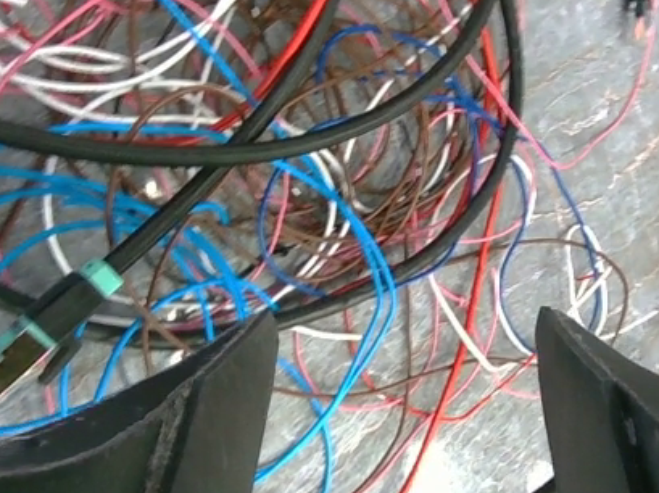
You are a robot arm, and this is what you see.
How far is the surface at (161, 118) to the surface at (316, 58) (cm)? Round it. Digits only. 6
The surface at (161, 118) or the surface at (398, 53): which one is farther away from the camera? surface at (398, 53)
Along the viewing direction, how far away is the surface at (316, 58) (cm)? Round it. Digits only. 21
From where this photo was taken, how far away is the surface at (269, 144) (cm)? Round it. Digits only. 18
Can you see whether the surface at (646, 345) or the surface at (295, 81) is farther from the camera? surface at (646, 345)
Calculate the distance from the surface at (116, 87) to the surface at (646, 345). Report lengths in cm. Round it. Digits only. 32
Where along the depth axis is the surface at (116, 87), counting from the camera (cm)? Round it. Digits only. 18
